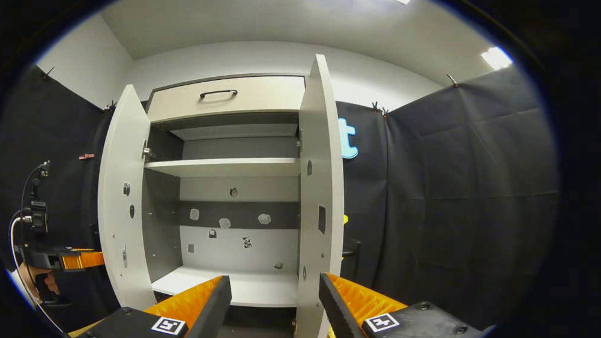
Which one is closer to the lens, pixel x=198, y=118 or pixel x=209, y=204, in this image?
Pixel x=198, y=118.

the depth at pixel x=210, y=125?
588 mm.

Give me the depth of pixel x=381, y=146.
1207 mm.

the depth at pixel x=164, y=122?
490 mm.

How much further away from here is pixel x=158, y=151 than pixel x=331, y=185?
300 mm.

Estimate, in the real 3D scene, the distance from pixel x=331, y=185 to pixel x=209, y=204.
670 mm.

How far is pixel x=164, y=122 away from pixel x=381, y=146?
1204 mm.

